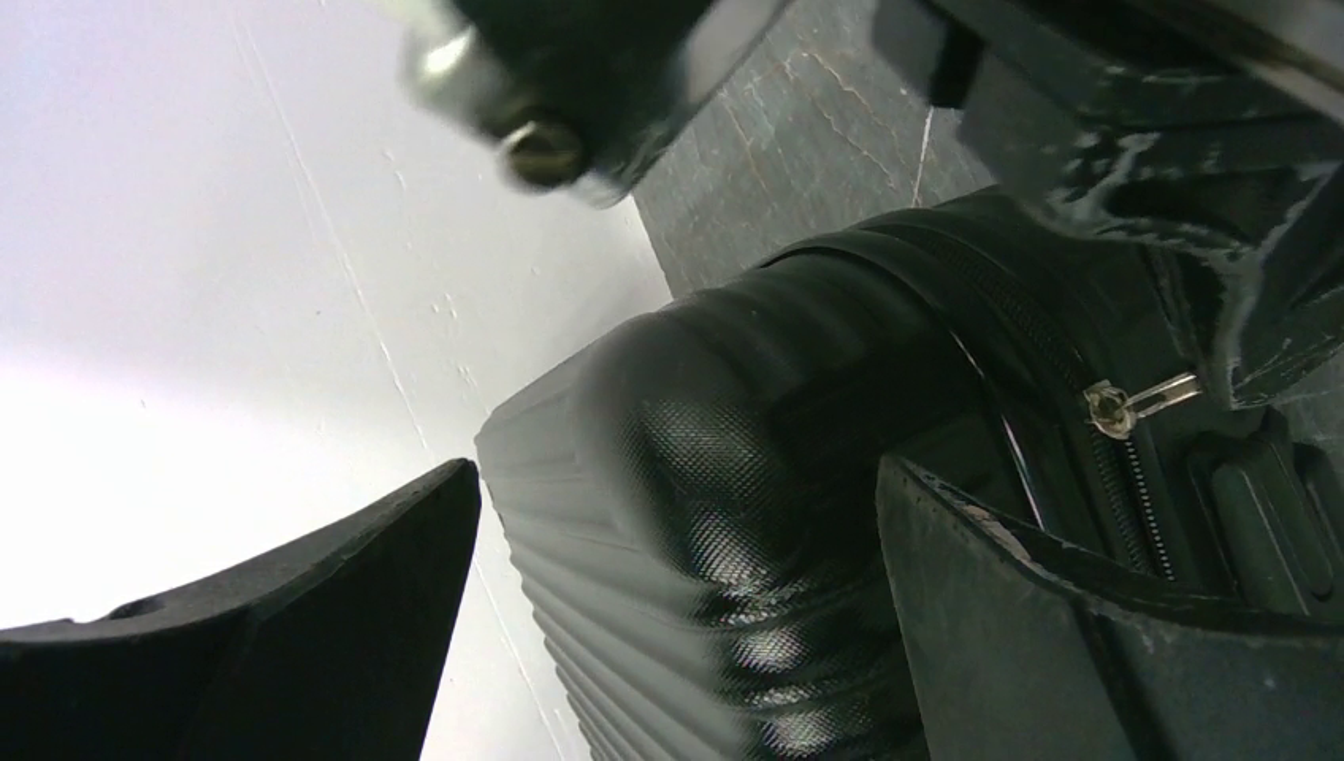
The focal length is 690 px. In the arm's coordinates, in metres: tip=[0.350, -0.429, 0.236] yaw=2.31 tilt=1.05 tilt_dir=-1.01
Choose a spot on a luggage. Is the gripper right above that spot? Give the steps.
Luggage: at (945, 340)
Where the gripper would land: (673, 468)
Offset right in the image: about 0.009 m
Offset up in the image: about 0.015 m
Image right, in the arm's axes = (cos(yaw), sin(yaw)) = (cos(2.31), sin(2.31)) = (-0.674, 0.739)
Image up, in the arm's axes = (-sin(yaw), cos(yaw)) = (-0.739, -0.674)
Move = offset right * image right + offset up * image up = 0.009 * (-0.674, 0.739) + 0.015 * (-0.739, -0.674) = (-0.017, -0.003) m
New position = tip + move = (0.350, -0.429) + (-0.017, -0.003) = (0.333, -0.432) m
Length of the move = sqrt((-0.017)^2 + (-0.003)^2) = 0.017 m
Lined up (within 0.02 m)? 0.017 < 0.02, so yes
